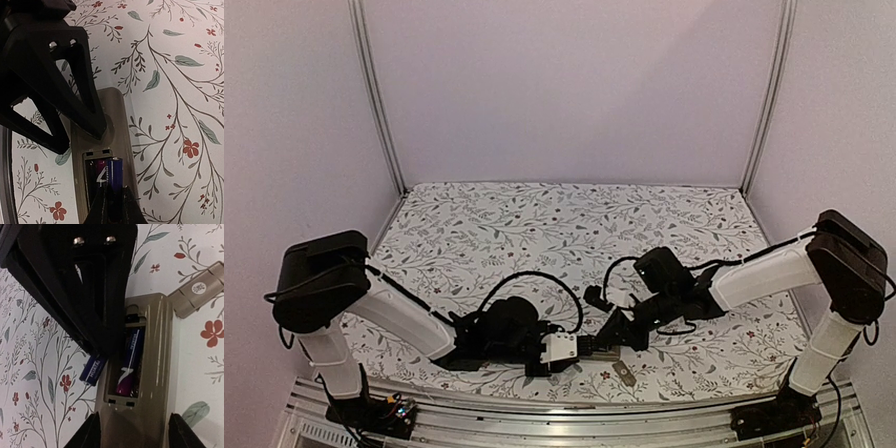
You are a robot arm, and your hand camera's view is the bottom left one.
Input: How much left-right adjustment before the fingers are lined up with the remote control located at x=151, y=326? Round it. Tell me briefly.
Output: 1 cm right.
